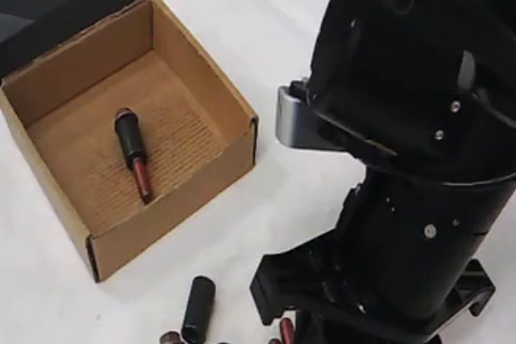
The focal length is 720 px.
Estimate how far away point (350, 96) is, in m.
0.25
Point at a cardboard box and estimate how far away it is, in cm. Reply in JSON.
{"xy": [137, 63], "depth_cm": 56.9}
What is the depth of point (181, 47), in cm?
53.0
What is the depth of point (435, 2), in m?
0.23
